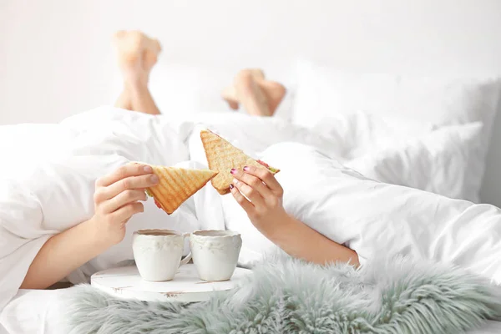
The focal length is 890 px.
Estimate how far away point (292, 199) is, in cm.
176.4
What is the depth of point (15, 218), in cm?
157.5
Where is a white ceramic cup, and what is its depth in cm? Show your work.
Position in the image: (159, 253)
Edge pixels: (132, 247), (189, 260)
Apparent size = √((189 − 132)² + (260 − 247)²) = 58 px
Physical size ≈ 9.7 cm
Distance from the camera = focal length × physical size ÷ apparent size = 890 × 9.7 ÷ 58 = 148.8 cm
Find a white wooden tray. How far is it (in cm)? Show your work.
Position in the image: (164, 289)
Edge pixels: (92, 284), (247, 274)
Apparent size = √((247 − 92)² + (284 − 274)²) = 155 px
Physical size ≈ 25.5 cm
Distance from the camera = focal length × physical size ÷ apparent size = 890 × 25.5 ÷ 155 = 146.4 cm
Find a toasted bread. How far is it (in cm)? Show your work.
Position in the image: (226, 160)
Edge pixels: (200, 138), (275, 173)
Apparent size = √((275 − 200)² + (173 − 138)²) = 83 px
Physical size ≈ 14.9 cm
Distance from the camera = focal length × physical size ÷ apparent size = 890 × 14.9 ÷ 83 = 159.8 cm
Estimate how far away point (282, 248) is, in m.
1.675
